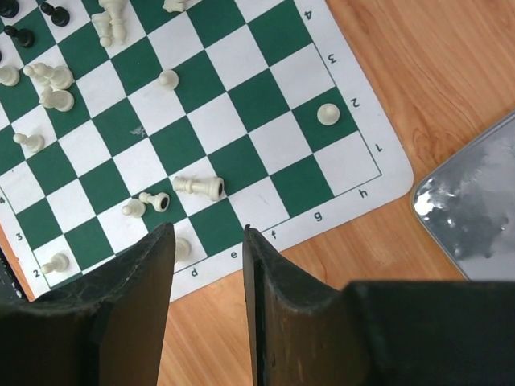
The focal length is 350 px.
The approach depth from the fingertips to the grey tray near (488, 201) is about 67 millimetres.
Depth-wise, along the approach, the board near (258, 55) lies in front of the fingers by 168 millimetres.
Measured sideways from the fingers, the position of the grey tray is 194 millimetres right.
